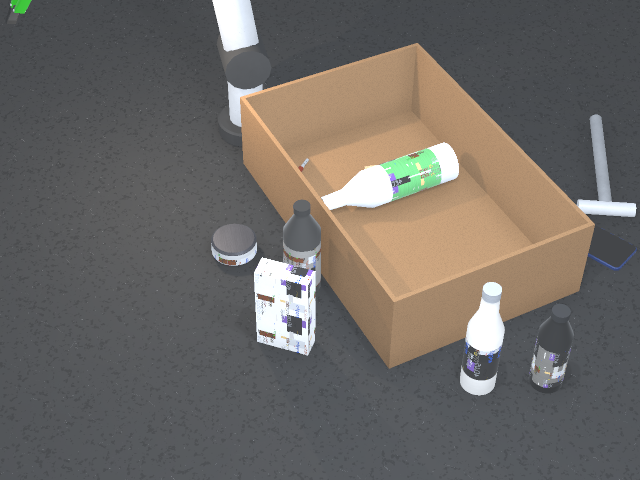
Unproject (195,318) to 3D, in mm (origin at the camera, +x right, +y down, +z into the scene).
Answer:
(-222, 140, 2066)

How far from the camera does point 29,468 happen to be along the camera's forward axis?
1.840 m

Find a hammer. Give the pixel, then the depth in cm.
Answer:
(603, 179), 229.8 cm

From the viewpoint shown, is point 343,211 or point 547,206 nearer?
point 547,206

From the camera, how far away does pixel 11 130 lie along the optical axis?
95.83 inches

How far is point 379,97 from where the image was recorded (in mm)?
2415

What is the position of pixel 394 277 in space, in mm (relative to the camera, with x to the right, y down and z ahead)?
(137, 69, 2136)

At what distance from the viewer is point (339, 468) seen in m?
1.843

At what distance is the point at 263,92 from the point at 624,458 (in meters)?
0.960

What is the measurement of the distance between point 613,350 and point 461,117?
0.564 metres

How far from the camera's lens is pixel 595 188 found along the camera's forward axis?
2.317 meters

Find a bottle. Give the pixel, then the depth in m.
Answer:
(552, 351), 1.876 m

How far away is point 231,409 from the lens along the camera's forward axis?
1924 millimetres

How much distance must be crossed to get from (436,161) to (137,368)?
28.05 inches

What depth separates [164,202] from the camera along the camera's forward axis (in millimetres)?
2280

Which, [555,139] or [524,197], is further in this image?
[555,139]

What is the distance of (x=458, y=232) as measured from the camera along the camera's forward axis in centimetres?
222.1

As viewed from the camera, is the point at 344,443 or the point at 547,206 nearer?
the point at 344,443

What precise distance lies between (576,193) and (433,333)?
1.702 feet
